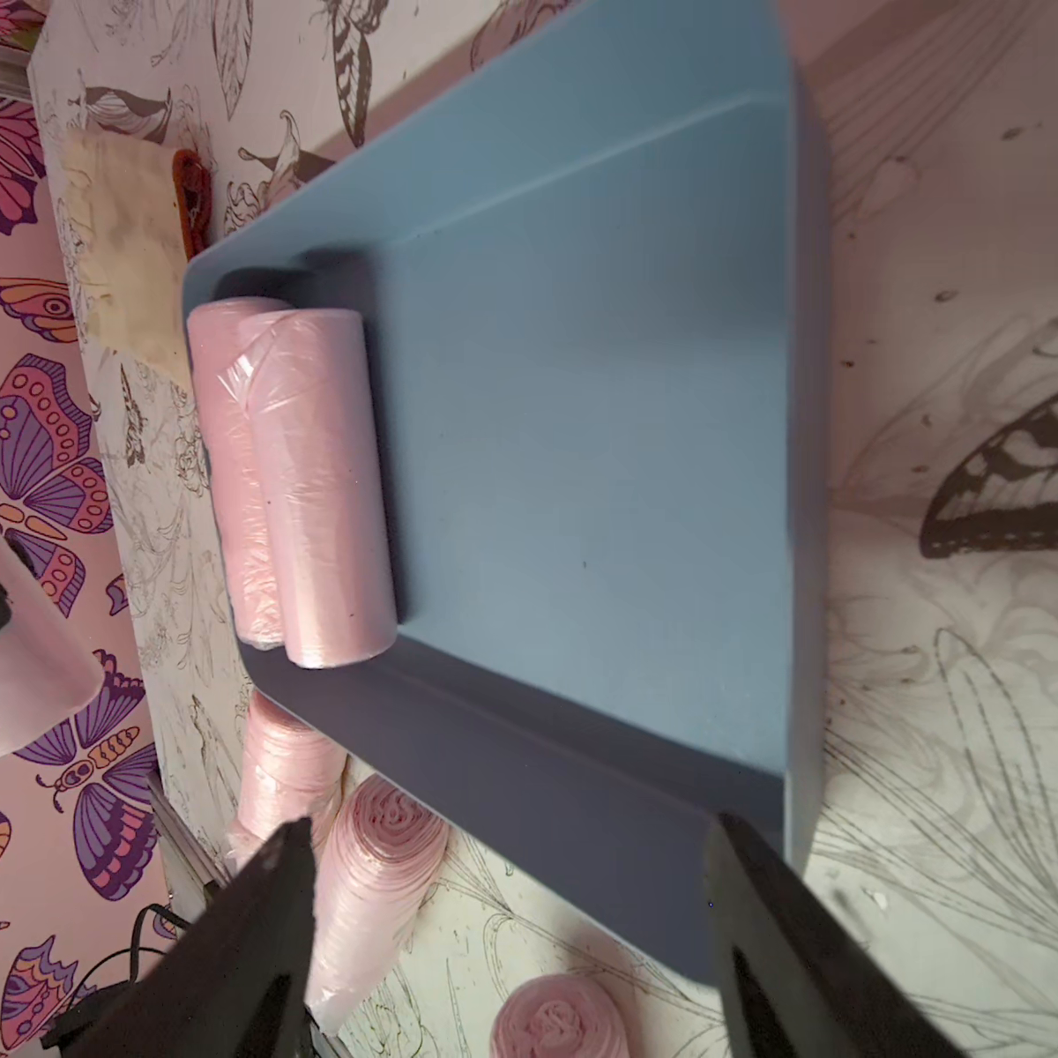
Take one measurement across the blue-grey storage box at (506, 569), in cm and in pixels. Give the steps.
Actual span: about 18.5 cm
Opposite edges: (506, 54), (506, 855)
Span in the image = 855 - 54 = 801 px
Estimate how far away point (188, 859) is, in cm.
65.4
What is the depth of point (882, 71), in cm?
11.1
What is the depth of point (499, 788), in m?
0.192
